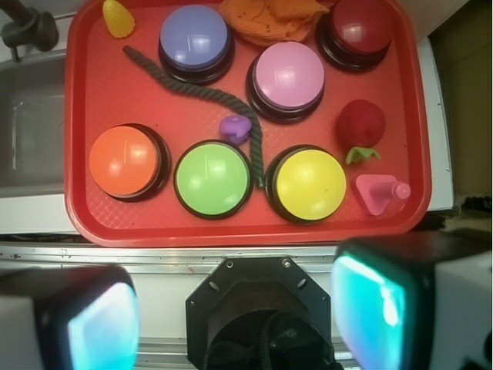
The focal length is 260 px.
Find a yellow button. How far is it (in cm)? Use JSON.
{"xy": [310, 183], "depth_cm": 24.8}
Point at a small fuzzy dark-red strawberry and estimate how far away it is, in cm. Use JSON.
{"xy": [361, 122], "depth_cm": 24.4}
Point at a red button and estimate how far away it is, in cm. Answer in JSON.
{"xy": [362, 27], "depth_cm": 25.3}
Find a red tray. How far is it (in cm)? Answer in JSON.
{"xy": [92, 99], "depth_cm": 29.1}
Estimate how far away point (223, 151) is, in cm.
25.3
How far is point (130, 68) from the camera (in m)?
0.290
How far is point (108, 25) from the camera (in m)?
0.274
